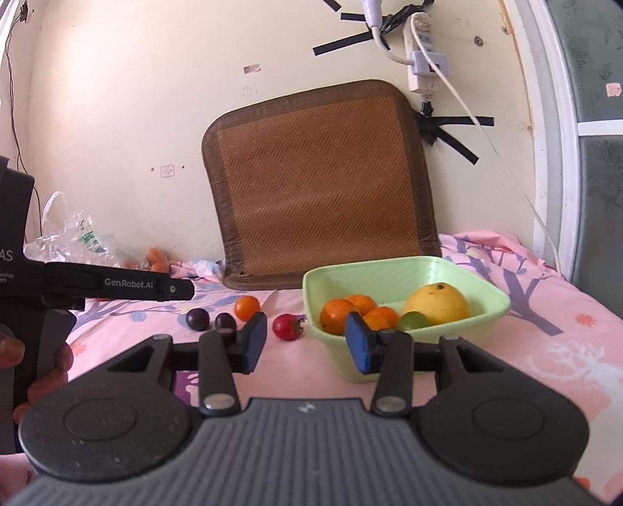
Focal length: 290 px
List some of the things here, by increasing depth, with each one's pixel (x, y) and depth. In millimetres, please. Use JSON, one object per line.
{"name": "green fruit", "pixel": [411, 320], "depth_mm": 197}
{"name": "yellow fruit", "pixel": [440, 303], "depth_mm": 210}
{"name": "orange fruit", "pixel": [391, 316], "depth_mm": 236}
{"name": "orange fruit", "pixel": [333, 315], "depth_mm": 239}
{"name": "orange fruit", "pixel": [364, 304], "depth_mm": 270}
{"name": "dark red fruit", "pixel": [287, 327], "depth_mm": 278}
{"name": "dark purple fruit", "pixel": [223, 320], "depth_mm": 303}
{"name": "dark purple fruit", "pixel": [197, 319], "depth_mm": 310}
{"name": "orange fruit", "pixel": [245, 306], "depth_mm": 329}
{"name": "light green basket", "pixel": [390, 282], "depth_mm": 339}
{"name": "white power adapter", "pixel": [422, 79], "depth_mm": 397}
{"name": "white power strip", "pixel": [428, 85], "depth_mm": 401}
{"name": "clear plastic bag", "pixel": [75, 240], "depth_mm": 472}
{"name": "brown woven seat cushion", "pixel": [301, 182], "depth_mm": 491}
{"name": "orange fruit", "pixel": [154, 255], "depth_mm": 543}

